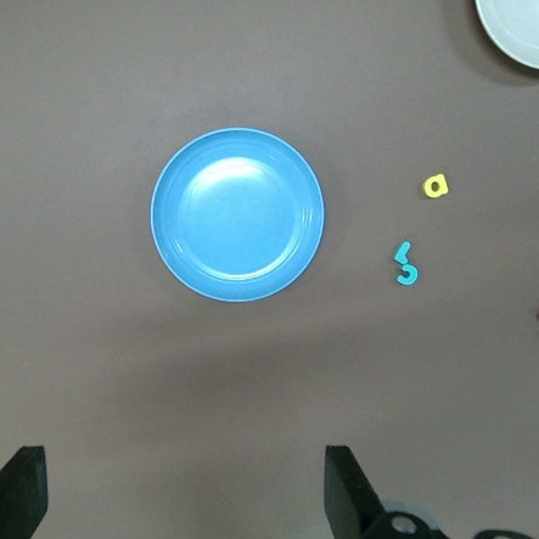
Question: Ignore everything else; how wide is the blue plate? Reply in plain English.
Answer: I'd estimate 19.5 cm.

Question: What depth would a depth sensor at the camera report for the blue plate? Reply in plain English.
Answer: Its depth is about 55.1 cm.

